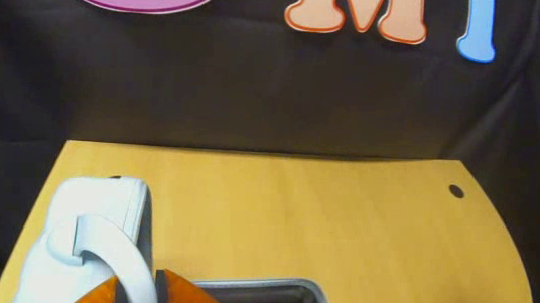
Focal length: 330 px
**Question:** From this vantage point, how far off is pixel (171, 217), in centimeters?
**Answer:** 55.9

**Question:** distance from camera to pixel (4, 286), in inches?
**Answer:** 12.0

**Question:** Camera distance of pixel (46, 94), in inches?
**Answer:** 21.1

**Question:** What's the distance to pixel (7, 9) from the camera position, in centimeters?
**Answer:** 37.5

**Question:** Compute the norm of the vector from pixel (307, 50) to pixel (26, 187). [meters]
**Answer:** 0.785

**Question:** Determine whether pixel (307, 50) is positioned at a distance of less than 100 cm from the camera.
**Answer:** Yep.

